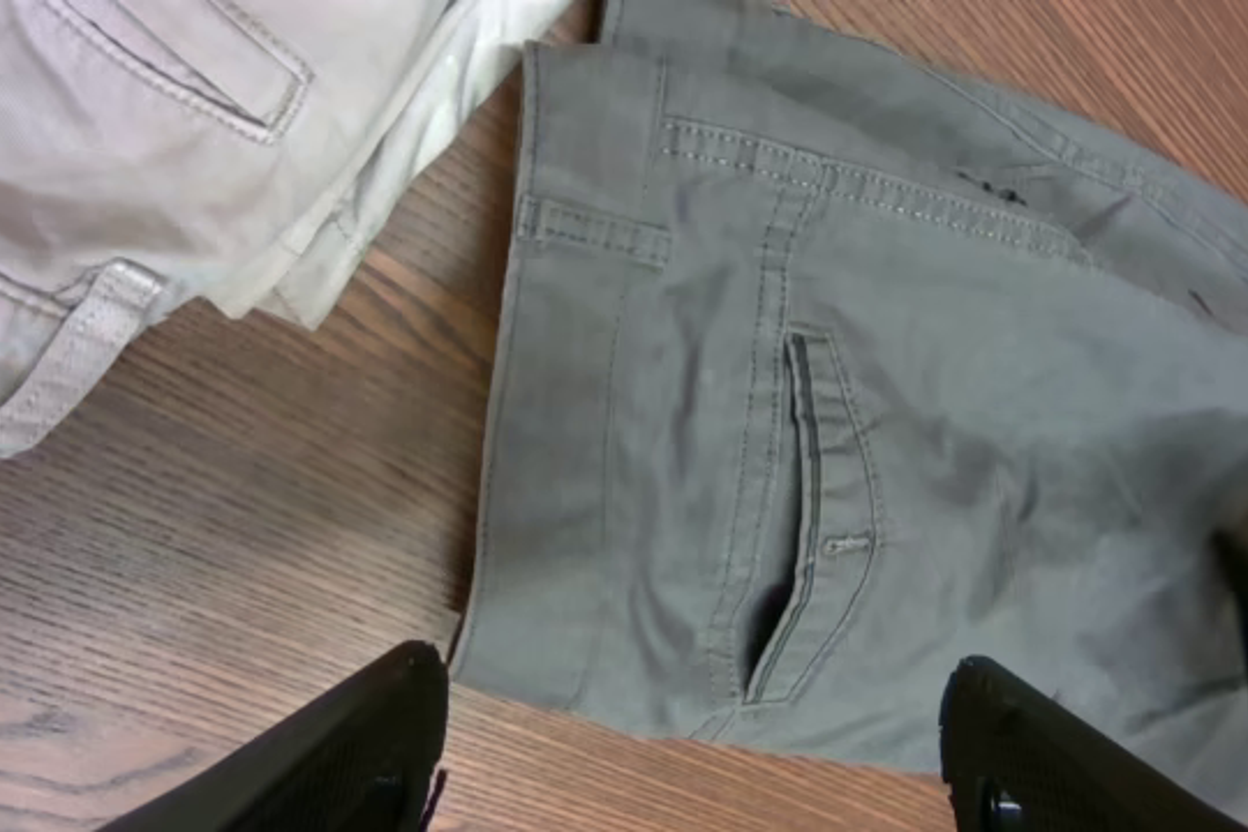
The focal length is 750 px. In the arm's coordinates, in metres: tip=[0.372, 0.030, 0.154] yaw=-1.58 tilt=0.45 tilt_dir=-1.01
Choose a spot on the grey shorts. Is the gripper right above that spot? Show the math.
Grey shorts: at (925, 359)
Going straight down, the gripper lands at: (534, 454)
Gap right in the image ≈ 0.140 m
Gap up in the image ≈ 0.017 m
Image right, in the arm's axes = (cos(yaw), sin(yaw)) = (cos(-1.58), sin(-1.58)) = (-0.009, -1.000)
Image up, in the arm's axes = (-sin(yaw), cos(yaw)) = (1.000, -0.009)
Move = gap right * image right + gap up * image up = 0.140 * (-0.009, -1.000) + 0.017 * (1.000, -0.009) = (0.016, -0.140) m
Target = tip + move = (0.372, 0.030) + (0.016, -0.140) = (0.388, -0.110) m
Length of the move = sqrt(0.016^2 + (-0.140)^2) = 0.141 m
Lined up (within 0.02 m)? 0.141 >= 0.02, so no
